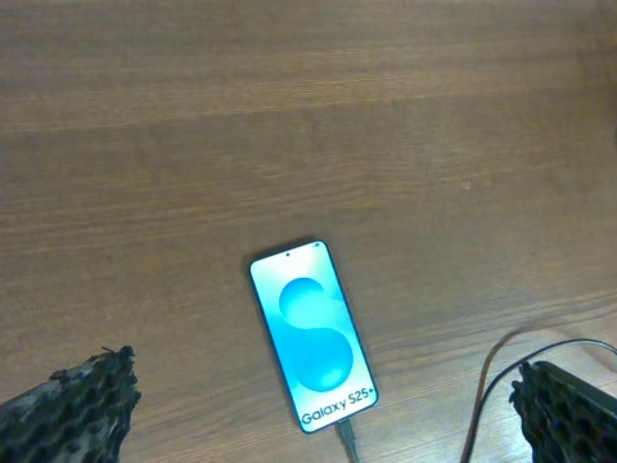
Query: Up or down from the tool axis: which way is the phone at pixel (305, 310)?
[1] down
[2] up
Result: 1
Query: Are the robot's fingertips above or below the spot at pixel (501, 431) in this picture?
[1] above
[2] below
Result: 1
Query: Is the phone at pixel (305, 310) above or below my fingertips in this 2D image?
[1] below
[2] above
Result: 2
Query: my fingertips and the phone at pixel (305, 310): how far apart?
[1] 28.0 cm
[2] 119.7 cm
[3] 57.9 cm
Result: 1
